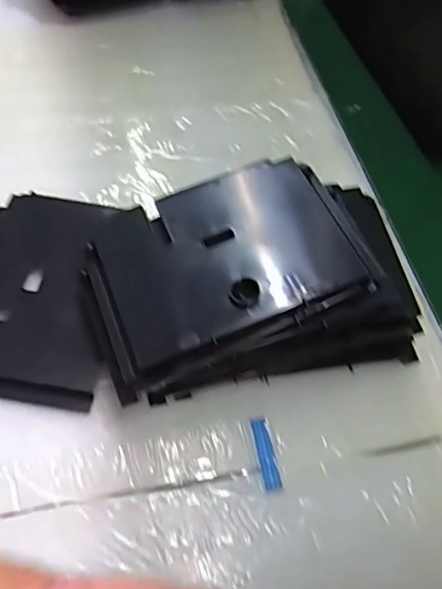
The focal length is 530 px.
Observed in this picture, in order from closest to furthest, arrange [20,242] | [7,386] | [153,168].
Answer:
1. [7,386]
2. [20,242]
3. [153,168]

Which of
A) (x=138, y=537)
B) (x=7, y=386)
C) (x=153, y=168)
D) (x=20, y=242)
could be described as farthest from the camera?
(x=153, y=168)

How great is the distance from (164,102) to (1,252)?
0.232 m

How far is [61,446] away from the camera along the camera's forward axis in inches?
14.44

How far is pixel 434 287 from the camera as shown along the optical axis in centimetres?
71.9

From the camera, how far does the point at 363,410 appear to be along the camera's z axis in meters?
0.398

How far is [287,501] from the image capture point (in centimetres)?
36.2

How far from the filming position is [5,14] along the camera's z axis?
0.617 m

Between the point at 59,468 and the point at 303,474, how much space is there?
16.4 cm

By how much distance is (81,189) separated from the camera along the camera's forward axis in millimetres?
485

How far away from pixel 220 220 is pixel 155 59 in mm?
308

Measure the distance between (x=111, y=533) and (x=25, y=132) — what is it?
38.3 cm

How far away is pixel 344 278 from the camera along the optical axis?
35.6 cm

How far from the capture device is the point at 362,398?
402 mm

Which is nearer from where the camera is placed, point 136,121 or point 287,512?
point 287,512

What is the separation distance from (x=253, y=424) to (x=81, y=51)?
18.10 inches

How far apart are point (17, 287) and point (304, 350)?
0.744 ft

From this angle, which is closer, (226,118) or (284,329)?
(284,329)

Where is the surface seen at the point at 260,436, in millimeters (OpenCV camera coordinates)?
(28, 99, 380)

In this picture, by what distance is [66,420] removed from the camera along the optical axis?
37.6 centimetres

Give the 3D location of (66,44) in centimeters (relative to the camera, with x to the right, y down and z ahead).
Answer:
(-17.6, -28.6, 59.5)

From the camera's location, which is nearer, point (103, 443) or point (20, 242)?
point (103, 443)

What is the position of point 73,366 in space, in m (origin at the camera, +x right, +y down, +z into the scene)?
(-0.106, 0.052, 0.386)
